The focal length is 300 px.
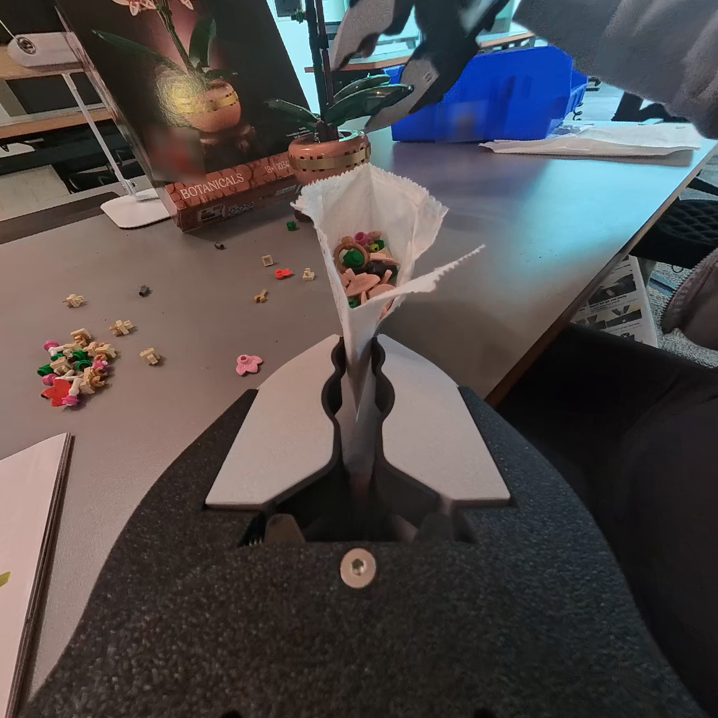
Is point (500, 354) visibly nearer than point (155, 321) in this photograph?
Yes

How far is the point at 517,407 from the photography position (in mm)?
277

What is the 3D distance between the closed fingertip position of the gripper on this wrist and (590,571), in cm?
11.0

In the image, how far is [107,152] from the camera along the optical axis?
0.388 metres

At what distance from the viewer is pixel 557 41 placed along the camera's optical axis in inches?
9.86

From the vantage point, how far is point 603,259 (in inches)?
9.00

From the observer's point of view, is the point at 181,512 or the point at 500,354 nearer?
the point at 181,512

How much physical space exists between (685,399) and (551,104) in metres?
0.441

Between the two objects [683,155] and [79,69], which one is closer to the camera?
[79,69]

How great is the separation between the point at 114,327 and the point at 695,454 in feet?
1.268

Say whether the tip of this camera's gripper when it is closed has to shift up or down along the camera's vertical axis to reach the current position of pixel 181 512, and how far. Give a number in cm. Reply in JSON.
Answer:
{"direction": "down", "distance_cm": 4.0}

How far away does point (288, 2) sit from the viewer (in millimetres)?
3851

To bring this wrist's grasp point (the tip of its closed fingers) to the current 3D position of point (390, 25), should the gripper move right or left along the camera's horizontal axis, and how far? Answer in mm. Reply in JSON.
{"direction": "right", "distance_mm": 26}

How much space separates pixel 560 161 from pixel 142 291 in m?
0.517

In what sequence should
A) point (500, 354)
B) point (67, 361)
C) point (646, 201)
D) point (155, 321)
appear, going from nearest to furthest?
point (500, 354), point (67, 361), point (155, 321), point (646, 201)

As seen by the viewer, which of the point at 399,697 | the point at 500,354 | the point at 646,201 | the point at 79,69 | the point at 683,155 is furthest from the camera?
the point at 683,155

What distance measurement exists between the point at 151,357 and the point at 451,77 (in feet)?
1.094

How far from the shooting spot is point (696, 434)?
18.9cm

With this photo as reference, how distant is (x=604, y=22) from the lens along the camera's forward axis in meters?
0.226

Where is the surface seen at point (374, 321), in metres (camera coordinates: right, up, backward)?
(0.006, 0.014, -0.112)

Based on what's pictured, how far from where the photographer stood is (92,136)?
4.232ft

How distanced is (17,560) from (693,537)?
1.019 ft

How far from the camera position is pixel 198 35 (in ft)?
0.960

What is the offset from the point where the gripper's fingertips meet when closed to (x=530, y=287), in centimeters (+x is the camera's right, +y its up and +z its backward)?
(12.1, 4.2, -7.0)

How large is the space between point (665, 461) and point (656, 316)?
1365 mm

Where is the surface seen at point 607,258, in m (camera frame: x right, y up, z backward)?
(0.189, 0.076, -0.229)

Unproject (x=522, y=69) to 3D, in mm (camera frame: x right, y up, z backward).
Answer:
(227, 403, -419)
